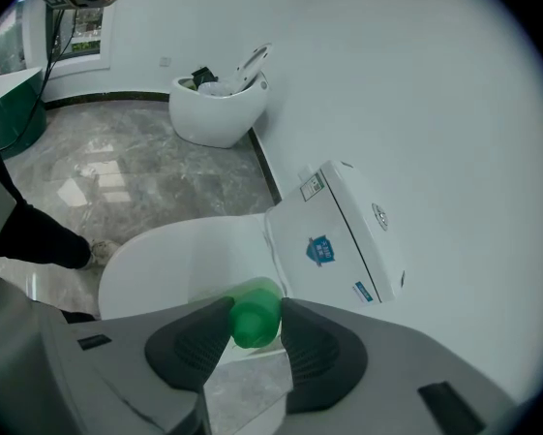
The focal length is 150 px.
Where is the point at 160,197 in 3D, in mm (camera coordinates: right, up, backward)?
(-713, 138, -786)

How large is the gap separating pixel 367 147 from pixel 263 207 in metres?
0.815

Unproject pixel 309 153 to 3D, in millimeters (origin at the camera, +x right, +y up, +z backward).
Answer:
(254, 424, -925)

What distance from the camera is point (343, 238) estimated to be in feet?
1.112

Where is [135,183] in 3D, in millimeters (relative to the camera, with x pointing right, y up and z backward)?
(-898, 237, -725)

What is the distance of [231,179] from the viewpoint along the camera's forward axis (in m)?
1.145

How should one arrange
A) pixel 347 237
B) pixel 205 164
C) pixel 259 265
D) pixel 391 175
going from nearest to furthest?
pixel 347 237 < pixel 259 265 < pixel 391 175 < pixel 205 164

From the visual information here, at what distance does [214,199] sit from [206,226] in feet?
2.153

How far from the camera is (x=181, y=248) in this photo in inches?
12.92

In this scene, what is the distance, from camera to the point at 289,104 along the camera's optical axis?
1006mm

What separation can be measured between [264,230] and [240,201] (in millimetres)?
640

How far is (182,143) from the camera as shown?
1065mm

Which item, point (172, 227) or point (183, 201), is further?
point (183, 201)

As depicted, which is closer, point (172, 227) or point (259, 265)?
point (172, 227)

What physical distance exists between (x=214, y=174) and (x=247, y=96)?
2.107ft

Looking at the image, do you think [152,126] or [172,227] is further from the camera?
[152,126]

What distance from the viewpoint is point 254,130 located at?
147.0cm

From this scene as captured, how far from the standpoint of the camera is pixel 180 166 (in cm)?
96.2

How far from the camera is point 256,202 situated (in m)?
1.165

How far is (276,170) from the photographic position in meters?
1.232

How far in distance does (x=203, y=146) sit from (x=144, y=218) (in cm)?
82.0

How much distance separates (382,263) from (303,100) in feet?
3.675

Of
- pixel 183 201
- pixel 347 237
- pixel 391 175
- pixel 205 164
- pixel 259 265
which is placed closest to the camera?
pixel 347 237
